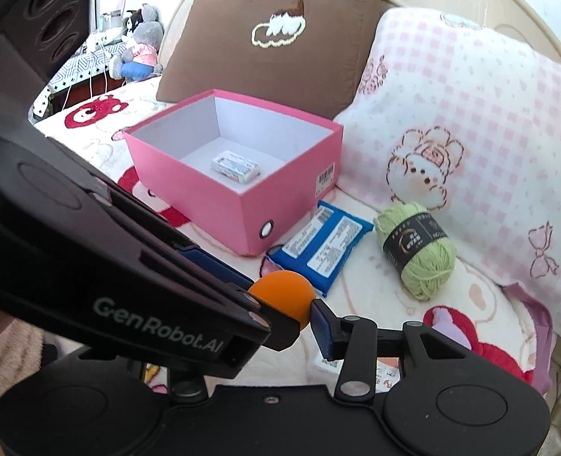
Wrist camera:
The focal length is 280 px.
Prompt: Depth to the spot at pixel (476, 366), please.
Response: Measured from the camera, the spot at pixel (476, 366) is 55 mm away.

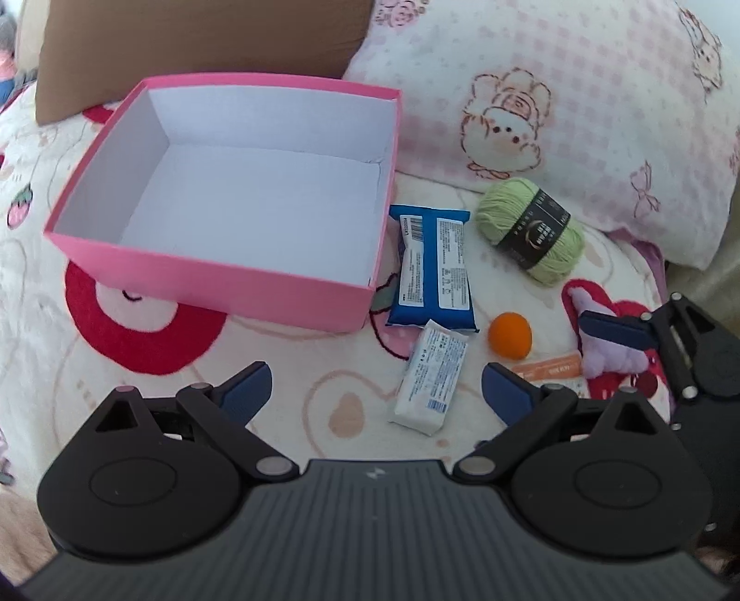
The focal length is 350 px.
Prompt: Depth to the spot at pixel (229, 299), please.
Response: Measured from the camera, the spot at pixel (229, 299) is 252 mm away.

